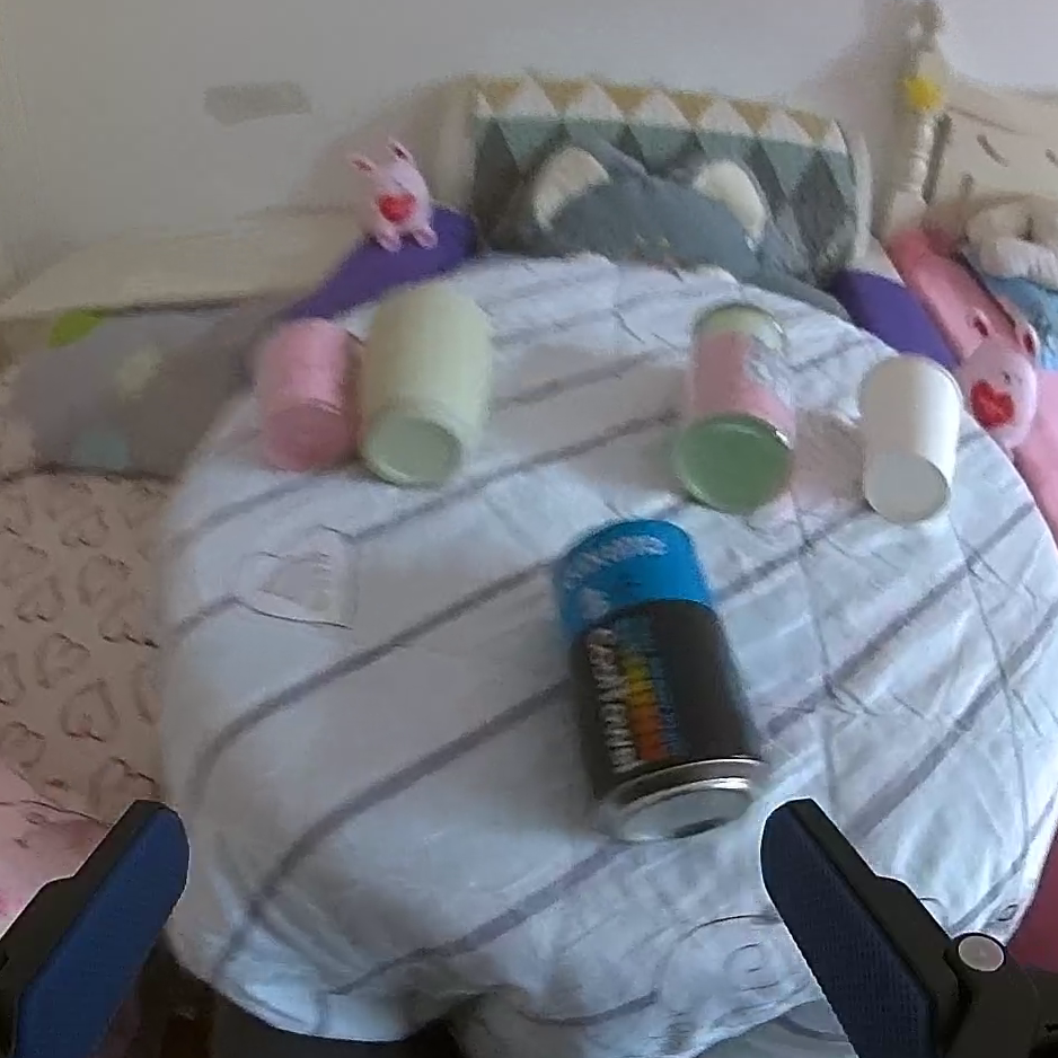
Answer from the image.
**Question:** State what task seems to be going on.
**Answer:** Reaching to pick up an object with a gripper

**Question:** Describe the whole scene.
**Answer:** A black can with a blue top lies on a round surface covered by a white cloth with dark stripes, in front of a gripper with two blue-padded jaws. Behind the can are several cup-like containers in pink, pale green and white. Plush toys, cushions and pink bedding are in the background near a pale wall.

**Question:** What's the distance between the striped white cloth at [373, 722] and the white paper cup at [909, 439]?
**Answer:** 315mm

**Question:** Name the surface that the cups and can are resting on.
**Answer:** A round surface covered with a striped white cloth

